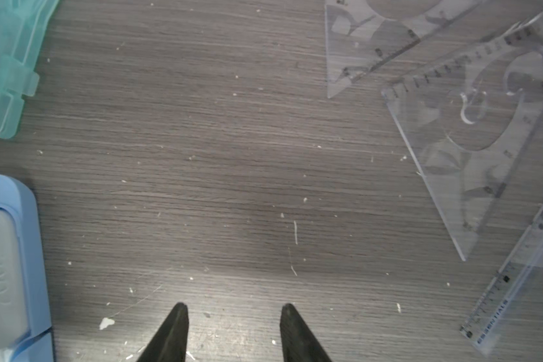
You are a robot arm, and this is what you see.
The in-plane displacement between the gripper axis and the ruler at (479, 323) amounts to 175 millimetres right and 66 millimetres down.
